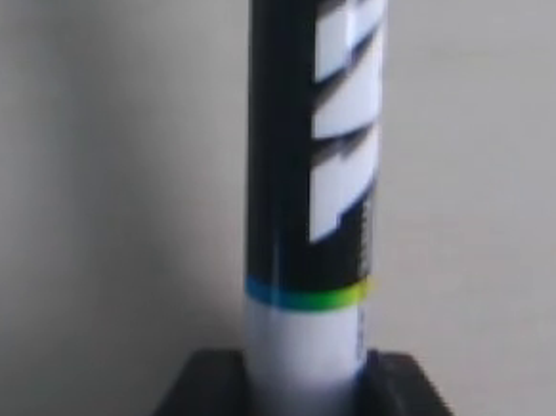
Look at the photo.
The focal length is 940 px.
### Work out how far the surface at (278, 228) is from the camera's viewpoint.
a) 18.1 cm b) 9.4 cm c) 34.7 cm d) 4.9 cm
b

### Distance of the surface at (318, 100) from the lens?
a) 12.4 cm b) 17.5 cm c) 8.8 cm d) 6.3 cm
c

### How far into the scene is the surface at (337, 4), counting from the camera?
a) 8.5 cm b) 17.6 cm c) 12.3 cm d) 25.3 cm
a

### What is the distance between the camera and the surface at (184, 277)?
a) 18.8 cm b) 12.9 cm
b

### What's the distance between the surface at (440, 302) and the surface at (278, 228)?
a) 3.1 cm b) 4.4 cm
b

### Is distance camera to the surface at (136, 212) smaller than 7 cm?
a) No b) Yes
a

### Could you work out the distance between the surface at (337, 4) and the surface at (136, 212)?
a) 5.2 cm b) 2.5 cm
a

